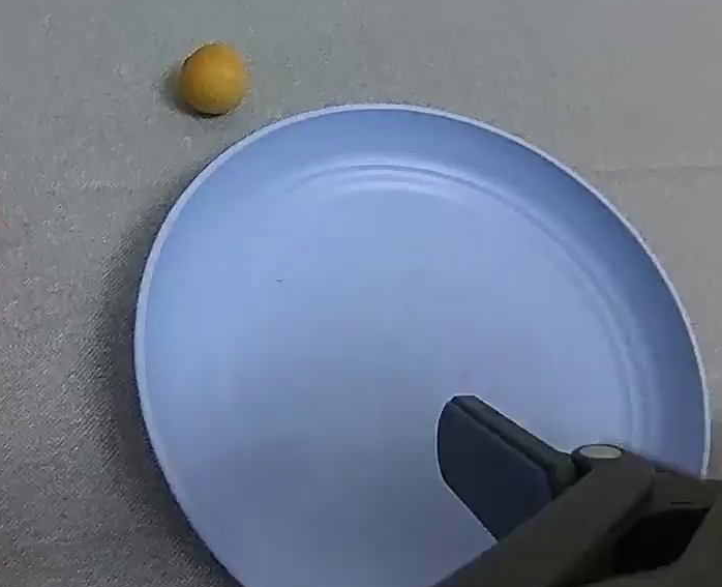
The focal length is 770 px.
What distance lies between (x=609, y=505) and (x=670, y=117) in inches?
13.77

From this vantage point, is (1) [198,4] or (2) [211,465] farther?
(1) [198,4]

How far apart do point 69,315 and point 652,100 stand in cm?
31.7

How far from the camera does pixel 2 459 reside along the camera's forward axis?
0.203 m

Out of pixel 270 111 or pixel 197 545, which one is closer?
pixel 197 545

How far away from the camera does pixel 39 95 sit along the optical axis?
27.2cm

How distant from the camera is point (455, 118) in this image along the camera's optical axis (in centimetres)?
29.0

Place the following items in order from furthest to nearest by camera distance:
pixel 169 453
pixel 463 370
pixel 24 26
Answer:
pixel 24 26, pixel 463 370, pixel 169 453

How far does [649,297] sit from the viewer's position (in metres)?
0.287

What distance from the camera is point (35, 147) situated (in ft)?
0.855

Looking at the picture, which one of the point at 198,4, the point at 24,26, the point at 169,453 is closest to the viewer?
the point at 169,453

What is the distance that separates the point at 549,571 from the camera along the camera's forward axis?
0.075 metres

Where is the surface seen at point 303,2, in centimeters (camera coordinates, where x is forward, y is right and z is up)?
(34.4, -2.4, 13.7)

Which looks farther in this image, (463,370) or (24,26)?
(24,26)

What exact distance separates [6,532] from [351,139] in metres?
0.178

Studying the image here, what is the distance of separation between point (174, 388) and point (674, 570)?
0.562 ft

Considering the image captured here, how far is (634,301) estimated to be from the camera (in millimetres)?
290

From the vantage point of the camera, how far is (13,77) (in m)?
0.272

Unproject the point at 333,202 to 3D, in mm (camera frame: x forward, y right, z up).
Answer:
(277, -10, 33)

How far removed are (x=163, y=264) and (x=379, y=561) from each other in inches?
4.36

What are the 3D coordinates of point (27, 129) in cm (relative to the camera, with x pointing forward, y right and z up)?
(26.3, -12.4, 6.1)

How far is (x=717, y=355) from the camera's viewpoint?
12.29 inches

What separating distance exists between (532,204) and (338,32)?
12.2 cm
